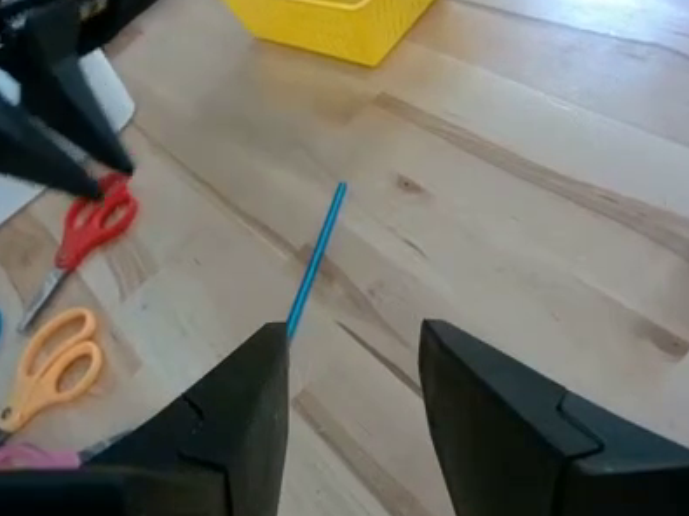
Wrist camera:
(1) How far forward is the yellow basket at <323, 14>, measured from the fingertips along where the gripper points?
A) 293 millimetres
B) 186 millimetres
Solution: A
